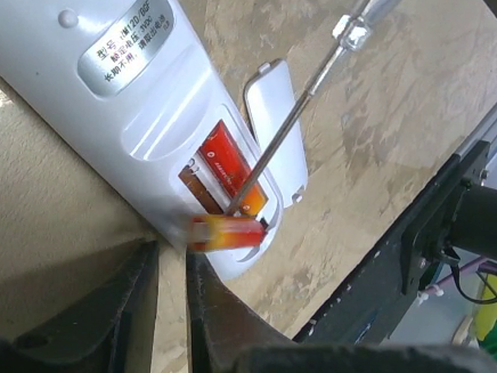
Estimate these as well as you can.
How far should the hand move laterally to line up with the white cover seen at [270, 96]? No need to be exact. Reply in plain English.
About 4 cm to the right.
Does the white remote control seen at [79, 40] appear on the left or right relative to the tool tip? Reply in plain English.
Left, that's it.
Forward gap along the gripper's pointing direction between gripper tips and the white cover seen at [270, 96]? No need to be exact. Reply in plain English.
6 cm forward.
